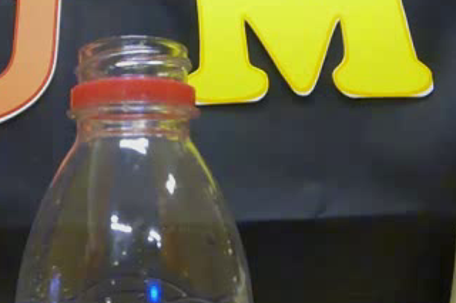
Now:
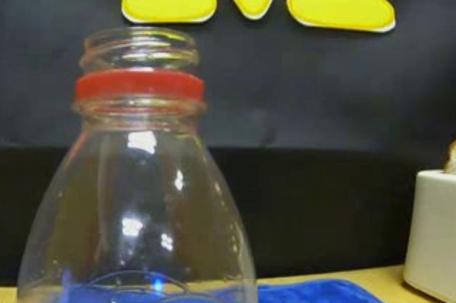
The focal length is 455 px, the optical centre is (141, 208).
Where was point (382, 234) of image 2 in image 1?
[429, 289]
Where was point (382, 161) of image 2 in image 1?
[426, 220]
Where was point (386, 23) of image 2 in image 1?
[425, 87]
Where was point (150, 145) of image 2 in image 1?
moved
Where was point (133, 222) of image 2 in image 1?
moved
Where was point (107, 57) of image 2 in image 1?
moved
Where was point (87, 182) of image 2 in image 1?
moved
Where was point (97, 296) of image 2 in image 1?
moved
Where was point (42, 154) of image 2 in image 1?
hidden
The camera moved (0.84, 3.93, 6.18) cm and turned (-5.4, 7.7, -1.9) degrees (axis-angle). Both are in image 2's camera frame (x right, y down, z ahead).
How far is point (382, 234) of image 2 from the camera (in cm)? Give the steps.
In image 1: (429, 289)
Lens distortion: too large to triangulate
Depth by eye ≈ 51.2 cm
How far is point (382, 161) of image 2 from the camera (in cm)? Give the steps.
In image 1: (426, 220)
Lens distortion: too large to triangulate
Depth by eye ≈ 47.8 cm
